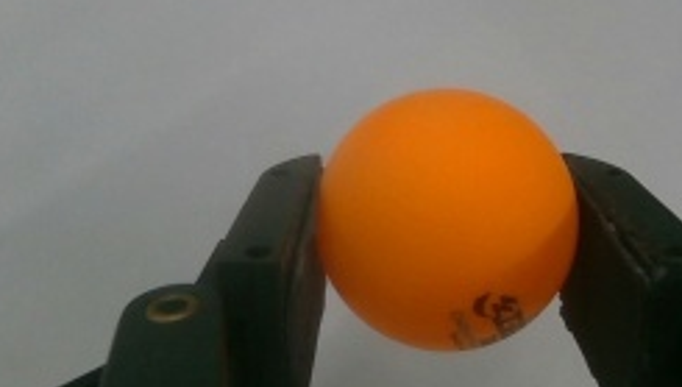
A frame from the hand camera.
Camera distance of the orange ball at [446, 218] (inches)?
Around 2.7 in.
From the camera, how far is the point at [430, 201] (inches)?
Around 2.7 in.
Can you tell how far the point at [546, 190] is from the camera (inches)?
Around 2.9 in.
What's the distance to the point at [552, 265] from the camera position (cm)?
Around 7.6 cm.
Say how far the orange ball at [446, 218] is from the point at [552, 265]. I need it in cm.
Around 1.8 cm.
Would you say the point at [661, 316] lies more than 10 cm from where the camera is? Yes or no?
No.
